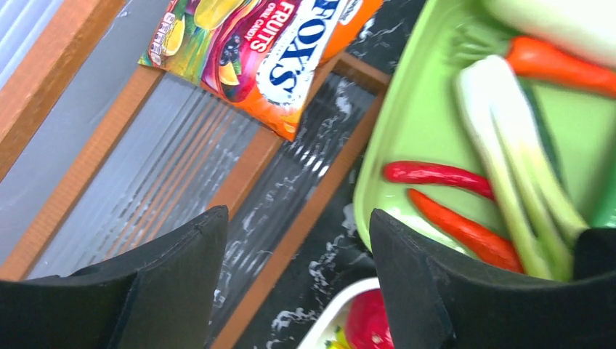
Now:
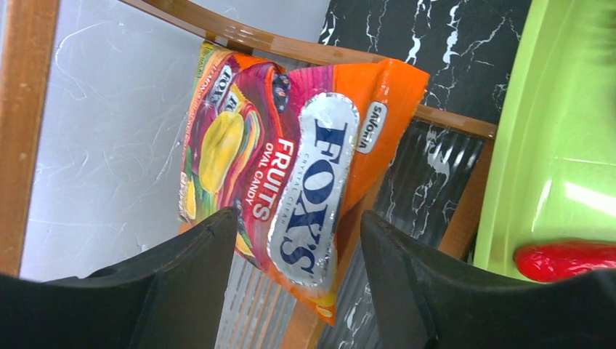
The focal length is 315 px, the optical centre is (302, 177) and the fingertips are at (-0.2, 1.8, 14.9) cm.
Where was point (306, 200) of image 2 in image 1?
[299, 42]
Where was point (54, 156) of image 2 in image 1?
out of view
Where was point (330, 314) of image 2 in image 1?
[294, 130]
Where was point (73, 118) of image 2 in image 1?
out of view
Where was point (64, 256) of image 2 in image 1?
out of view
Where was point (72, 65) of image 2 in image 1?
out of view
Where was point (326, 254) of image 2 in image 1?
[306, 79]
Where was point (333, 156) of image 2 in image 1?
[326, 16]
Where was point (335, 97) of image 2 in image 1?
out of view
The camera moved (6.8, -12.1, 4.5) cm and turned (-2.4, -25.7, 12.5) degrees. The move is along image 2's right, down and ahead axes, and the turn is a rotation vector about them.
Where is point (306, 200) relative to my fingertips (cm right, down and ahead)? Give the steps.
Match in image 1: (299, 42)
Lens distortion: small
With the camera's turn undone = (299, 42) rotated by (2.4, 25.7, -12.5) degrees = (414, 2)
Disparity in y = 2 - 200 = -198 px
Pixels from centre = 2 - 177 = -175 px
Depth = (focal length · move down - pixels from centre · move ahead) / disparity = (315 · (-12.1) - (-175) · 4.5) / (-198) = (-3811.5 - (-787.5)) / (-198) = -3024 / (-198) = 15.3 cm
Right of the camera = (x - centre x) · depth / focal length = (306 - 302) · 15.3 / 315 = 0.2 cm
Down from the camera = (y - centre y) · depth / focal length = (200 - 177) · 15.3 / 315 = 1.1 cm
Offset = (right, down, depth) - fingertips = (0.2, 1.1, 15.3) - (-0.2, 1.8, 14.9) = (0.4, -0.7, 0.4) cm
Between the fingers? maybe
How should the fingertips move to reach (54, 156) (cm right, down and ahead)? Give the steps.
Match in image 1: out of view, so can't triangulate
Depth by eye ≈ 25.0 cm
Right of the camera ≈ -20.0 cm
Down from the camera ≈ -1.7 cm
Offset = (right, down, depth) - fingertips = (-20.0, -1.7, 25.0) - (-0.2, 1.8, 14.9) = (-19.8, -3.5, 10.1) cm
Between the fingers? no
